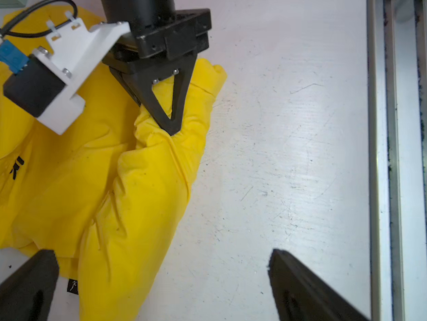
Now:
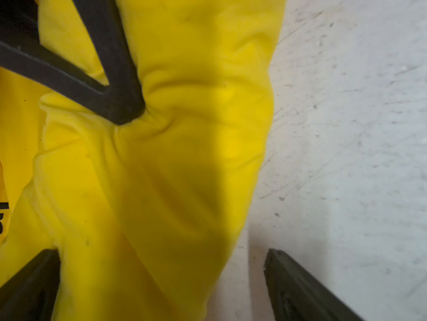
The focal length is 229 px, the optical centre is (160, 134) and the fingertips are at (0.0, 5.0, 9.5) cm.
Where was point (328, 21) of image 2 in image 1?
[231, 104]
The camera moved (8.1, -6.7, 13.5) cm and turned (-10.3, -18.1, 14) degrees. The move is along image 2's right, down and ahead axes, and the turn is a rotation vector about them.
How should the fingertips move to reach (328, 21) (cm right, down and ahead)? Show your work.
In image 1: (231, 104)
Lens distortion: small
Corrected for the turn = (231, 104) rotated by (10.3, 18.1, -14) degrees = (310, 21)
Shift in x = 310 − 328 = -18 px
Pixels from centre = 310 − 160 = 150 px
Depth = (focal length × move right − pixels from centre × move ahead) ÷ shift = (229 × 8.1 − 150 × 13.5) ÷ (-18) = (1854.9 − 2025) ÷ (-18) = -170.1 ÷ (-18) = 9.4 cm
Right of the camera ≈ 7.0 cm
Down from the camera ≈ -4.4 cm
Offset = (right, down, depth) − fingertips = (7.0, -4.4, 9.4) − (0.0, 5.0, 9.5) = (7.0, -9.4, -0.1) cm
Would closing now pinch that exact spot? no
